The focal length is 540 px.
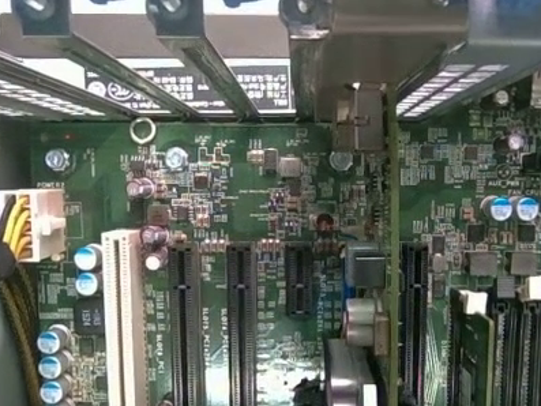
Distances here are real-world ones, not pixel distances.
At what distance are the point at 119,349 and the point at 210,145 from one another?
0.253 ft

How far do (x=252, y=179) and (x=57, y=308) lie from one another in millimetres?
85

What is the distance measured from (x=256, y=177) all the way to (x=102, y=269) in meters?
0.063

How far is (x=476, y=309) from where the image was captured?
0.562 ft

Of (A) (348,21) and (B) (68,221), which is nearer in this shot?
(A) (348,21)

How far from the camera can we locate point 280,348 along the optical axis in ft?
0.637

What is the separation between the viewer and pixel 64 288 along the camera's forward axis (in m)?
0.198

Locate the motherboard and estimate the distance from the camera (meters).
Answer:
(243, 191), 0.194 meters

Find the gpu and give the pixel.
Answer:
[390,315]

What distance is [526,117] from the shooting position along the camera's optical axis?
0.608 ft

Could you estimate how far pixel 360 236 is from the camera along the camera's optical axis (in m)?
0.192

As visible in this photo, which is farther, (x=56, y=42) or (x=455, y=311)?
(x=455, y=311)

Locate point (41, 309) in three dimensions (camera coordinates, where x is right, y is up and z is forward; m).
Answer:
(-0.082, -0.039, 0.199)

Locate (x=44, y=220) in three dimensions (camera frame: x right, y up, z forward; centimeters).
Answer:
(-7.3, -0.6, 18.1)

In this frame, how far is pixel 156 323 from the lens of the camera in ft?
0.642

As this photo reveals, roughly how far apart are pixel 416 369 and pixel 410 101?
0.323 feet

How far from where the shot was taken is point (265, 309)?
19.4 centimetres

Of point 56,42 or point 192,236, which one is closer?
point 56,42

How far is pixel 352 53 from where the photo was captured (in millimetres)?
97
